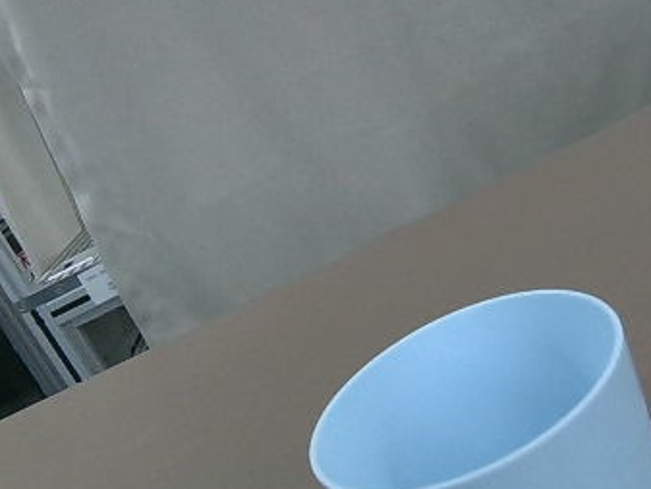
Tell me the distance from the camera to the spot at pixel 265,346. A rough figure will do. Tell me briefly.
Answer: Close to 545 millimeters.
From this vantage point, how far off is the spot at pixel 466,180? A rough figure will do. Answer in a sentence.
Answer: It's 1187 millimeters away.
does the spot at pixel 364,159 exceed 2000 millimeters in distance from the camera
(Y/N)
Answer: N.
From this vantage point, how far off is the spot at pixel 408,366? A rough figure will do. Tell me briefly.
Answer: Estimated at 243 millimeters.
